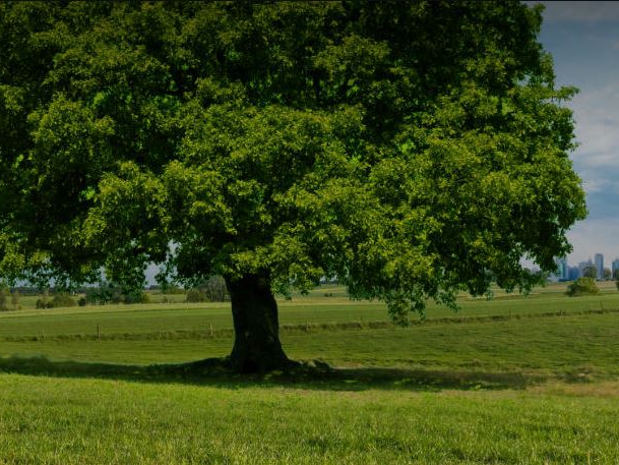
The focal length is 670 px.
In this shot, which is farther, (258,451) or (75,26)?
(75,26)

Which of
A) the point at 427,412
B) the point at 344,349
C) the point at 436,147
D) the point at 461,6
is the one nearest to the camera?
the point at 427,412

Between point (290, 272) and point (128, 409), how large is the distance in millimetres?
9152

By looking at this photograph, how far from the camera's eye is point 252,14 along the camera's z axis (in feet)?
84.2

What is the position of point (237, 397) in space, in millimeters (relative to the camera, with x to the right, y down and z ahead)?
(-1880, 4288, 17519)

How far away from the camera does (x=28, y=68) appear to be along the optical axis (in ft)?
87.0

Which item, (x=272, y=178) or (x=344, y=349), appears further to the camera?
(x=344, y=349)

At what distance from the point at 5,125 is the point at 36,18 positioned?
4430 millimetres

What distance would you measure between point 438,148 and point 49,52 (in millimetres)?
15315

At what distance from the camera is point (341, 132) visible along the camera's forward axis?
78.8ft

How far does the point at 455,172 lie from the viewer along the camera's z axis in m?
22.7

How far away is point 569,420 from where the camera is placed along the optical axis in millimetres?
12364

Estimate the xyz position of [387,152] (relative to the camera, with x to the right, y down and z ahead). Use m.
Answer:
(2.85, -2.93, 24.71)

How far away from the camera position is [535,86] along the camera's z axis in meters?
27.3

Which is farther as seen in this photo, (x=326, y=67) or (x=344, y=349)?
(x=344, y=349)

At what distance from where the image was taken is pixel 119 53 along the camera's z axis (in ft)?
77.8

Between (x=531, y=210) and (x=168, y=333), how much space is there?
49318 mm

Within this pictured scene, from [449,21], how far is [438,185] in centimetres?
824

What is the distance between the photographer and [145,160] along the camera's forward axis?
25066 millimetres

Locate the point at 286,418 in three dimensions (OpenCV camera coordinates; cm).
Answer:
(-44, 347, 1258)

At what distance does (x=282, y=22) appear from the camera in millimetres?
25747

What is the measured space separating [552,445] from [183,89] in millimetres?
21408

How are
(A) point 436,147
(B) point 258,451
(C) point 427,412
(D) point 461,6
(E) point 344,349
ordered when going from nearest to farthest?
(B) point 258,451 → (C) point 427,412 → (A) point 436,147 → (D) point 461,6 → (E) point 344,349
